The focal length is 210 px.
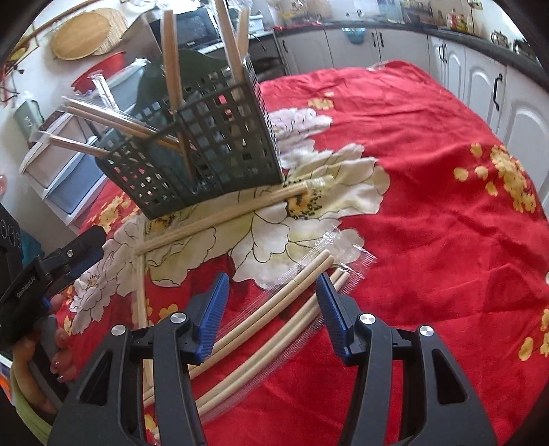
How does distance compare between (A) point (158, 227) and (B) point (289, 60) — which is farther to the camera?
(B) point (289, 60)

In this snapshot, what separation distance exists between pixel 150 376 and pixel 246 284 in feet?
0.37

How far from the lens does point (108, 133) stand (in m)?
0.17

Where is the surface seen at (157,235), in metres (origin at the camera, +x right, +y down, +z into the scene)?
(-0.125, 0.010, 0.204)

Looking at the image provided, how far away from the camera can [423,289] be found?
0.10m

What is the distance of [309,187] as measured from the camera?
177 millimetres

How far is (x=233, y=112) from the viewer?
0.464 feet

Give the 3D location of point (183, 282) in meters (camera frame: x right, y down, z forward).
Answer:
(-0.074, 0.048, 0.161)

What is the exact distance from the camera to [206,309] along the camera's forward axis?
8.4 cm

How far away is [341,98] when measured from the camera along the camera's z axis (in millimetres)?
275

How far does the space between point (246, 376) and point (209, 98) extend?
19.0cm

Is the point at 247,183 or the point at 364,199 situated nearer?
the point at 364,199

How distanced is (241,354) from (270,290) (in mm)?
48

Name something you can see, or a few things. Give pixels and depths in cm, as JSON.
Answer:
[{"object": "basket", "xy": [220, 148], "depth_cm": 16.6}]

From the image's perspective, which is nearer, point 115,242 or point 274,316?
point 274,316

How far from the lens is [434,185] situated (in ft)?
0.46

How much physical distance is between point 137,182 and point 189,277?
0.12m

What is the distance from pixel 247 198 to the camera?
189 millimetres
